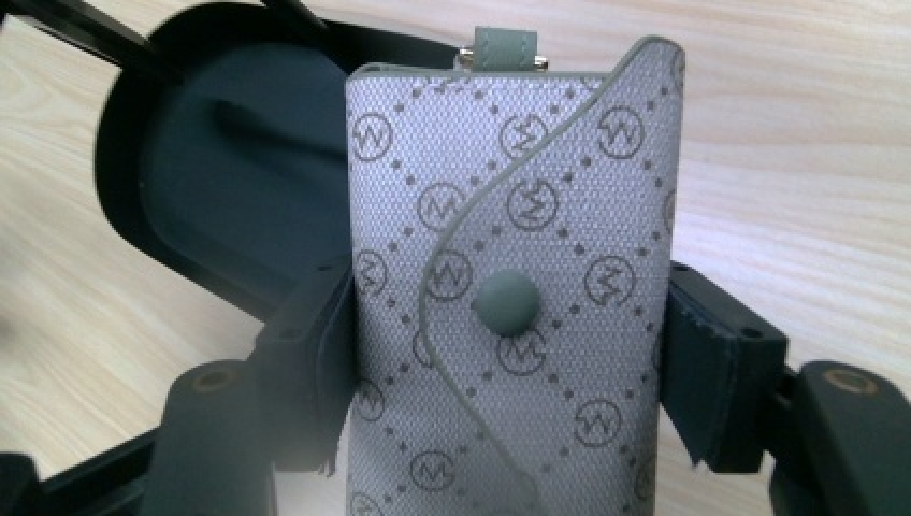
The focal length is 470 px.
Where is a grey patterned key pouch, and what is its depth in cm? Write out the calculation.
Pixel: (516, 299)
Edges: (355, 273), (667, 273)
Apparent span = 667 - 355 = 312 px
Actual span ≈ 5.4 cm
Distance = focal length * actual span / apparent span = 470 * 5.4 / 312 = 8.1 cm
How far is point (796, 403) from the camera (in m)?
0.063
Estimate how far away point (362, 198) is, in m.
0.081
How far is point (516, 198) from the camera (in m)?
0.076
